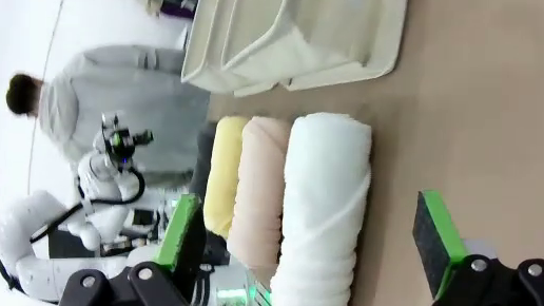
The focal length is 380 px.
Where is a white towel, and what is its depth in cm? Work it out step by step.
Position in the image: (318, 215)
Edge pixels: (283, 218), (362, 228)
Size in the image = sqrt((362 - 283)^2 + (228 - 218)^2) = 80 px
True size: about 7.7 cm
Depth = focal length * true size / size in the image = 380 * 7.7 / 80 = 36.6 cm
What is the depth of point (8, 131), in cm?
348.8
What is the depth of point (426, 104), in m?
0.330
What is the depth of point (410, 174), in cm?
33.0
